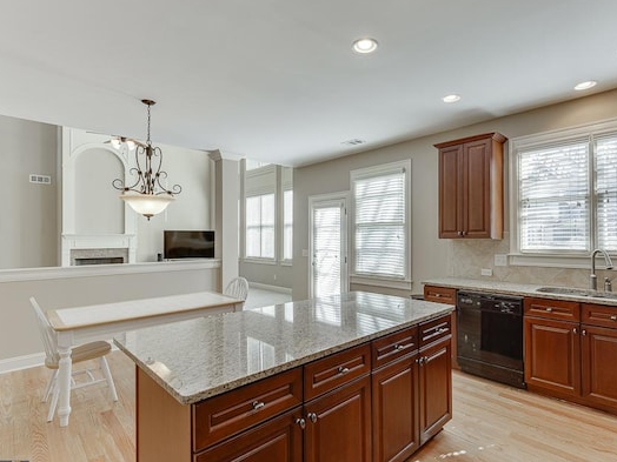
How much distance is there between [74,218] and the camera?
7.65 metres

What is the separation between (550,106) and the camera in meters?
3.47

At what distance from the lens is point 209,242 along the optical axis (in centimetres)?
883

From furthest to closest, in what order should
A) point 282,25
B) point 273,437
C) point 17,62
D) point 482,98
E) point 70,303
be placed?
point 70,303 > point 482,98 > point 17,62 > point 282,25 > point 273,437

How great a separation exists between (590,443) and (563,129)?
8.92 feet

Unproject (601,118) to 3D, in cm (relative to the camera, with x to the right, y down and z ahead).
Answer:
(269, -104, 314)

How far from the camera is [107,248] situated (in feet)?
26.2

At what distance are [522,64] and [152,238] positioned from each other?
813 cm

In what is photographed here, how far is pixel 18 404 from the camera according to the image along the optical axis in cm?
313

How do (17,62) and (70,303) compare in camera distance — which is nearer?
(17,62)

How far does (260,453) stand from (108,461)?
1542mm

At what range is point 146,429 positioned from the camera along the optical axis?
5.26 ft

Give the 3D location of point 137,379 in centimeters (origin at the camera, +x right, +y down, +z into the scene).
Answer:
(-78, 68, 170)

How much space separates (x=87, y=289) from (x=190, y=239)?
434 centimetres

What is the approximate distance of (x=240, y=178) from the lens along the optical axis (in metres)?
10.3

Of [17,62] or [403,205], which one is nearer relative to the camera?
[17,62]

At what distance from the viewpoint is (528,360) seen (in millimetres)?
3051

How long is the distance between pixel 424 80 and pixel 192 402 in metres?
2.88

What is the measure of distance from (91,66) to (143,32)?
0.74m

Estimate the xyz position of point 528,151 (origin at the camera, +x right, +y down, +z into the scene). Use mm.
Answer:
(2309, -841, 3636)

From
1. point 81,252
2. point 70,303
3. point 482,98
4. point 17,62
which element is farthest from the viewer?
point 81,252

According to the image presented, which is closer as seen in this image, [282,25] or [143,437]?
[143,437]

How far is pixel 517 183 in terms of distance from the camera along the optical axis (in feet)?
12.1
